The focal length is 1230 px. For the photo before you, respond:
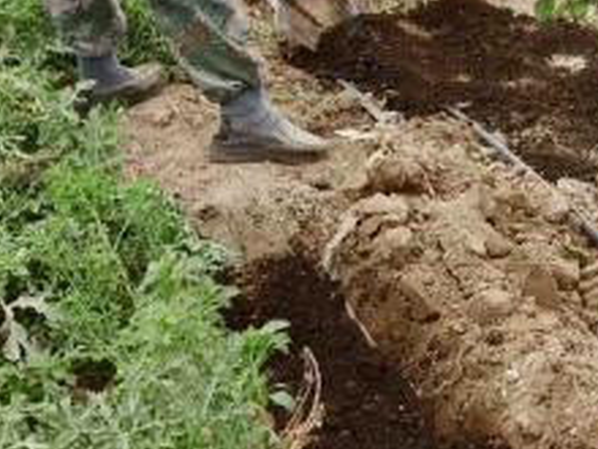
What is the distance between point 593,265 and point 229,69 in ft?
4.28

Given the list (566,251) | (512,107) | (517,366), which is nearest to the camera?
(517,366)

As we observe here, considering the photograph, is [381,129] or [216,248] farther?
[381,129]

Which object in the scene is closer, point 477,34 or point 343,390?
point 343,390

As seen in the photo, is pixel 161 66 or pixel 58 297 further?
pixel 161 66

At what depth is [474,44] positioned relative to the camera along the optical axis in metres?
5.14

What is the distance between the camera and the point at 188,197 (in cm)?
394

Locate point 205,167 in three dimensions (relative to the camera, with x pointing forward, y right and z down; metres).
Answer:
(4.11, -0.30, -0.19)

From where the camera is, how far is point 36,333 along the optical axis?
3218 millimetres

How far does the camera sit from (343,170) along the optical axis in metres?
4.09

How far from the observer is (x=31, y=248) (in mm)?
3329

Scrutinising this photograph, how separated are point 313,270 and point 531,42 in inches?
76.7

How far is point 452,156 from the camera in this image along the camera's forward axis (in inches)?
161

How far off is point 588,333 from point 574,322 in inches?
2.3

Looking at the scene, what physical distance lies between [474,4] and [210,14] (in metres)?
1.94

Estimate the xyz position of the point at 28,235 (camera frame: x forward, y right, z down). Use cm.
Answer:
(336, -69, 2)

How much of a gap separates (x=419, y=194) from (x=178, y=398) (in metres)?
1.33

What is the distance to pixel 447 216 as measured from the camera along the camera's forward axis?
3594 millimetres

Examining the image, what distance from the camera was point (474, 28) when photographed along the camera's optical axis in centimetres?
527

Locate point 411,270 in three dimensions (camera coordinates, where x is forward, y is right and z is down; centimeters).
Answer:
(346, 32, 13)

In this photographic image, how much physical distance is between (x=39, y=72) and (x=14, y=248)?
1.17 metres

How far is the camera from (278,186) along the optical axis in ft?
12.9

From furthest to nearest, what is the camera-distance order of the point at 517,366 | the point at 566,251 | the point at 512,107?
the point at 512,107 → the point at 566,251 → the point at 517,366
